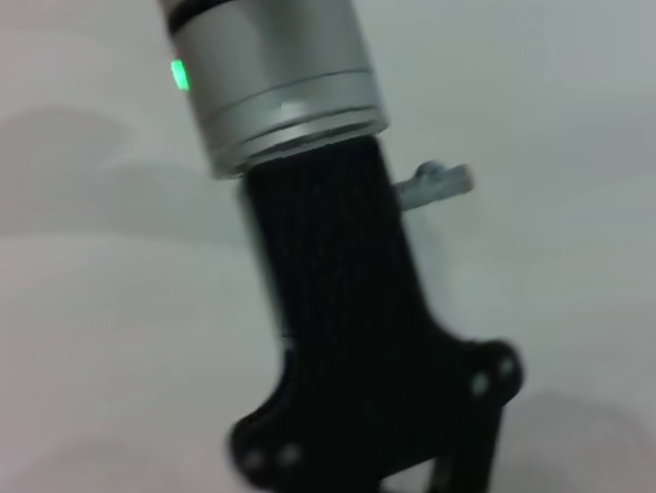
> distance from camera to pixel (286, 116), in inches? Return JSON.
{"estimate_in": 10.0}
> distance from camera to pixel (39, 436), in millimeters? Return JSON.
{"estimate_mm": 373}
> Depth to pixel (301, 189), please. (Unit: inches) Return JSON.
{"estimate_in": 10.2}
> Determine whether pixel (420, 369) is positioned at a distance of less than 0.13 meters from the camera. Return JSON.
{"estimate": false}
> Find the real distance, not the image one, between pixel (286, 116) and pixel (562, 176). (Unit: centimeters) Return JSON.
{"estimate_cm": 28.5}
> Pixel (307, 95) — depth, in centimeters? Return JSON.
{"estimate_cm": 25.5}
